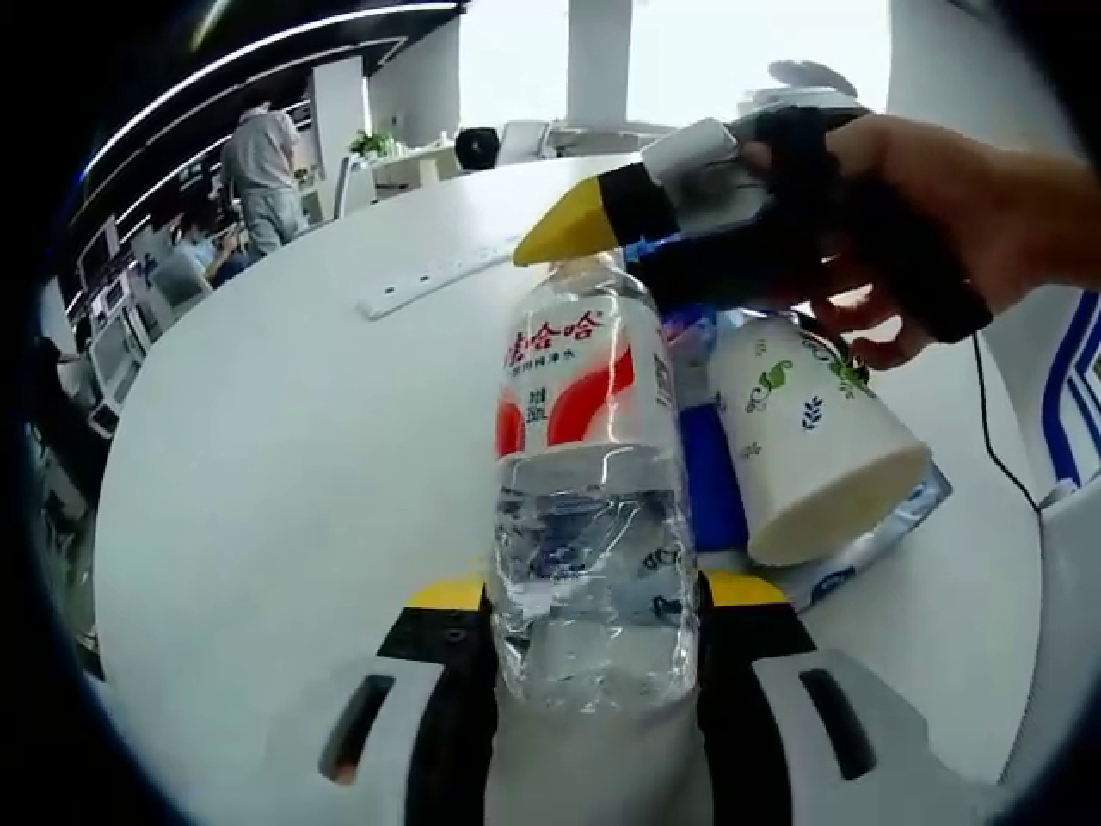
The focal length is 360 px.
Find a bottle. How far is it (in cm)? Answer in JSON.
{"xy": [590, 584], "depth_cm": 8.0}
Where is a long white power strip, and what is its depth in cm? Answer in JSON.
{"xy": [403, 288], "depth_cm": 27.9}
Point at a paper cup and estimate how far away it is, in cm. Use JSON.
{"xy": [823, 456], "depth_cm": 7.8}
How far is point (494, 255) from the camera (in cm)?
32.2
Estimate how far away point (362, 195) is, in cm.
260.1
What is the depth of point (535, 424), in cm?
10.1
